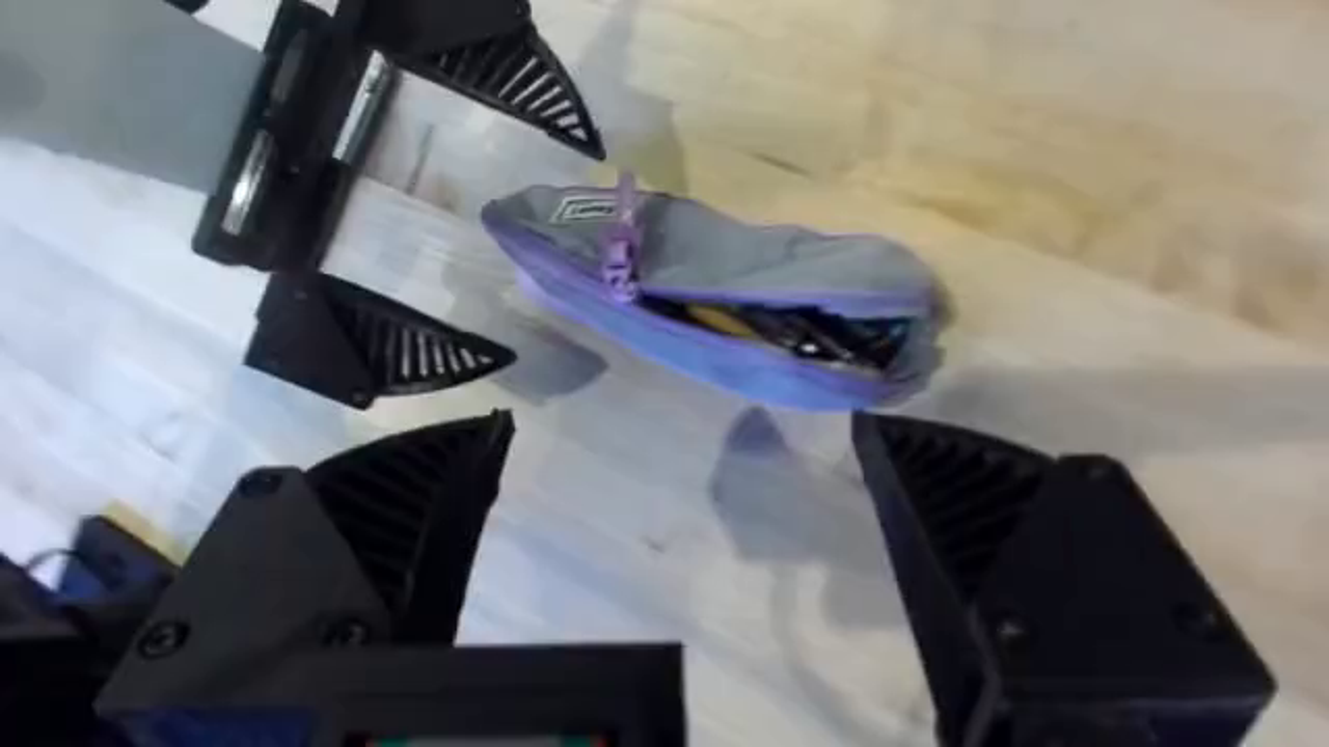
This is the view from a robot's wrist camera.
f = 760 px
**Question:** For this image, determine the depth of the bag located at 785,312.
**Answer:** Depth: 31.4 centimeters.

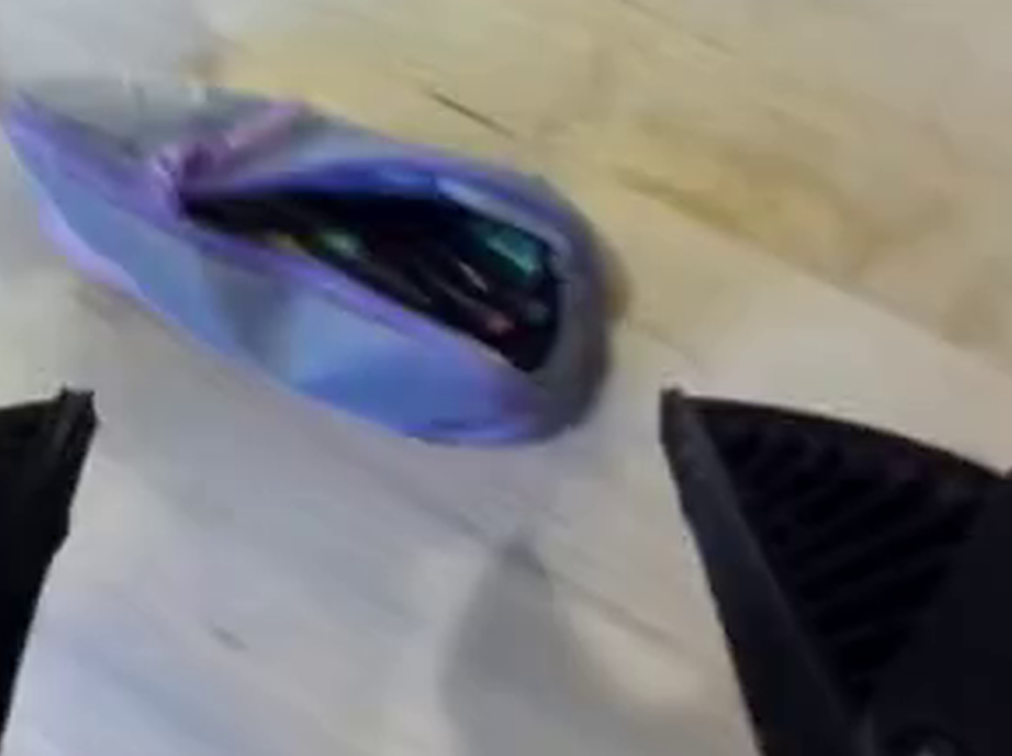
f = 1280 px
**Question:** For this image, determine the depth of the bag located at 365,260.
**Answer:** Depth: 40.3 centimeters.

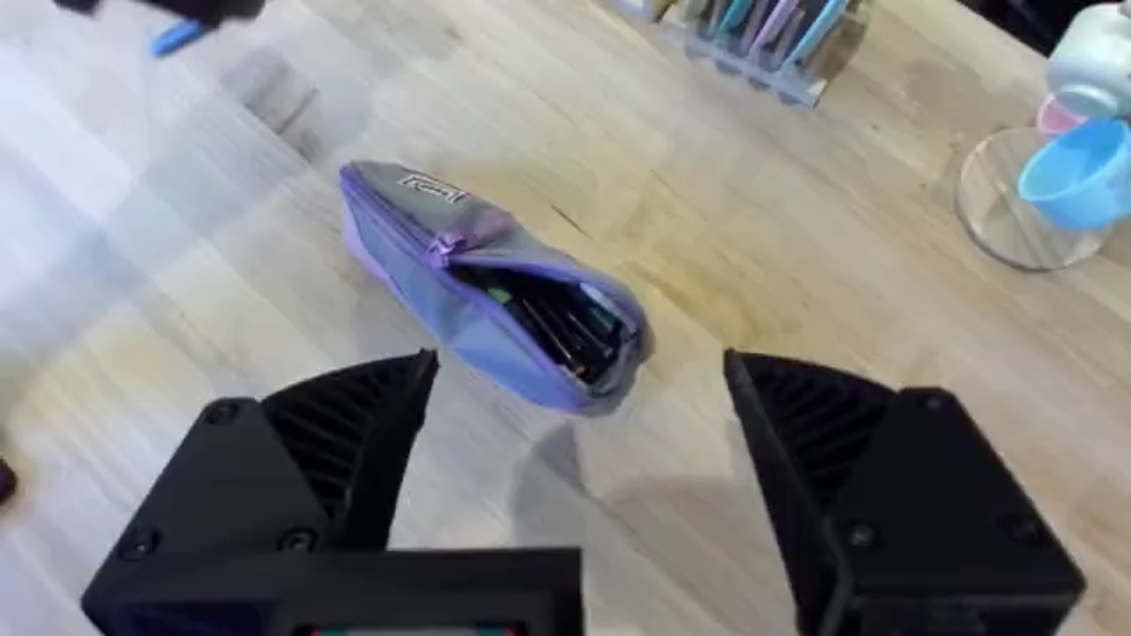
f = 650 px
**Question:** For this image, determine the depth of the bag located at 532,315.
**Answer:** Depth: 37.7 centimeters.

